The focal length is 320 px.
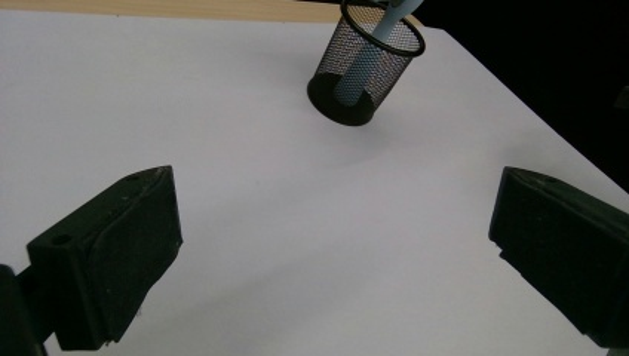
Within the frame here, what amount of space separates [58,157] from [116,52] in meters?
0.13

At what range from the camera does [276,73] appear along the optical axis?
0.36 m

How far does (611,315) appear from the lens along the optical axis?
0.06 metres

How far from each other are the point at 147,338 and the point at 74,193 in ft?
0.35

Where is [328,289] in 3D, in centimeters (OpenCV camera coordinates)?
(1.0, 8.1, 23.1)

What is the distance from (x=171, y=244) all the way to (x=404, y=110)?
0.38 m

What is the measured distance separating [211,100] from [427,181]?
0.24m

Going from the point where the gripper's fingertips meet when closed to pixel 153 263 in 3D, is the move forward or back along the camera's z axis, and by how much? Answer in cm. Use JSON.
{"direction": "back", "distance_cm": 3.6}

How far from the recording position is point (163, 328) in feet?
0.59

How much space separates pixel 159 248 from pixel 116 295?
0.056ft

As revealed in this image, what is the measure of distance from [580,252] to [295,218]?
0.20m

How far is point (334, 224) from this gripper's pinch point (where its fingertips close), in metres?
0.16

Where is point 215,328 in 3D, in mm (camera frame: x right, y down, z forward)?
(-58, 90, 191)

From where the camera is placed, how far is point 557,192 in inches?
2.95

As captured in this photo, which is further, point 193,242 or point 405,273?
point 405,273

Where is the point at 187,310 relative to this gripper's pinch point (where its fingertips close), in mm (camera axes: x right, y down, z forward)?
(-85, 72, 77)

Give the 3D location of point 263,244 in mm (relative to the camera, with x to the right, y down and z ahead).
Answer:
(-37, 48, 235)

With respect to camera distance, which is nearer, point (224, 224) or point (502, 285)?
point (224, 224)

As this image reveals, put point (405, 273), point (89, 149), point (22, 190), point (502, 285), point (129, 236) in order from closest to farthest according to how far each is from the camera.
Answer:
point (129, 236) < point (22, 190) < point (89, 149) < point (405, 273) < point (502, 285)

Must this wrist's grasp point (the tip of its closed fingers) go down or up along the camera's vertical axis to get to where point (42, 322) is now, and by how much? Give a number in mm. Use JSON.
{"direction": "down", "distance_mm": 18}

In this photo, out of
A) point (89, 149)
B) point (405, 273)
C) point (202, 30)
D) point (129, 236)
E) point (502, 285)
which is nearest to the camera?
point (129, 236)

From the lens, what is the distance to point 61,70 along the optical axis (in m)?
0.26

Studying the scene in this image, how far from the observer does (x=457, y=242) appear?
30.8cm

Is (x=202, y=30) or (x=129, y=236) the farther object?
(x=202, y=30)

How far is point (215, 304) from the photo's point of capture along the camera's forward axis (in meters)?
0.20

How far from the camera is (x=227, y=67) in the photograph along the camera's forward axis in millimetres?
338

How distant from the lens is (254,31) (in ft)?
1.30
